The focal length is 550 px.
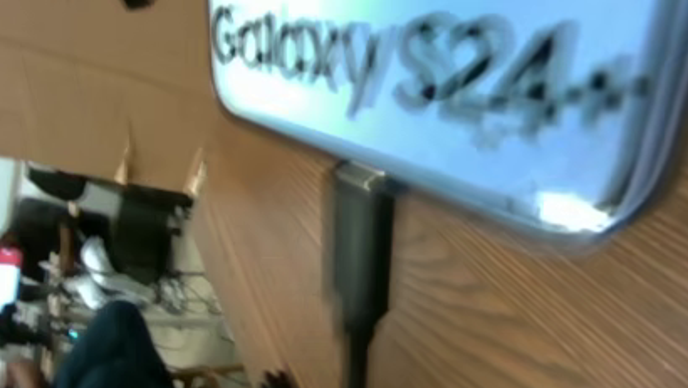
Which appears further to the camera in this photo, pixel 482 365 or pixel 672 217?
pixel 482 365

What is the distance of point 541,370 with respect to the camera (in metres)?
0.270

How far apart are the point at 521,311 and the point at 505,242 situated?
0.039m

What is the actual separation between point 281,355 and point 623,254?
35.2 cm

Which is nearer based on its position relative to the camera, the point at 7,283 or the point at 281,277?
the point at 281,277

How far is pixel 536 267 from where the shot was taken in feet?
0.934

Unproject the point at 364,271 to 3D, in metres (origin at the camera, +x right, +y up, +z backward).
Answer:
(0.003, -0.010, -0.070)

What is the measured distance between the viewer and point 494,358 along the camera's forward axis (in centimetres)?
29.6

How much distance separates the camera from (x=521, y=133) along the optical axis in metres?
0.046

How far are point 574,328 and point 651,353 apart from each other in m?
0.038

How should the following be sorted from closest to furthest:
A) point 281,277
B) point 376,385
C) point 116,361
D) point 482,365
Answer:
point 482,365 < point 376,385 < point 281,277 < point 116,361

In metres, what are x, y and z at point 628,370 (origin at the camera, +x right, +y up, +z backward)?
(0.124, -0.077, -0.233)

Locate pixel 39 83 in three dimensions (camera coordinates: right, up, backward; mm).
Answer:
(-380, 137, -682)

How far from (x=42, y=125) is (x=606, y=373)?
2.321ft

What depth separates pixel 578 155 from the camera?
42 millimetres

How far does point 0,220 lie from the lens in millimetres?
3392

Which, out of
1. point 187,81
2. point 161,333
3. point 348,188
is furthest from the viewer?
point 161,333

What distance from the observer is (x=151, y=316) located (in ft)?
9.779

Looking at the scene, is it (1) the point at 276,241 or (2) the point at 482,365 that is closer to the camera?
(2) the point at 482,365

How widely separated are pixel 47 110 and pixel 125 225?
9.249 ft

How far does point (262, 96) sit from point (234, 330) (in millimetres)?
588

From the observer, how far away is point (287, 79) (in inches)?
2.87

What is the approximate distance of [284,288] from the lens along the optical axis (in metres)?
0.531
